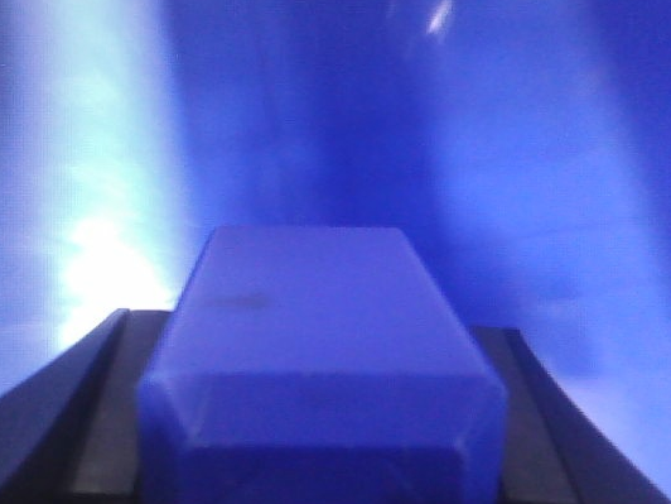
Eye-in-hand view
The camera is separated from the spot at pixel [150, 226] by 237 mm.
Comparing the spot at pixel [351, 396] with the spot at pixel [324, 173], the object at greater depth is the spot at pixel [324, 173].
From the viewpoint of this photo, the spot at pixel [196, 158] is 243 mm away.
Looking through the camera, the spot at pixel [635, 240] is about 251 mm away.
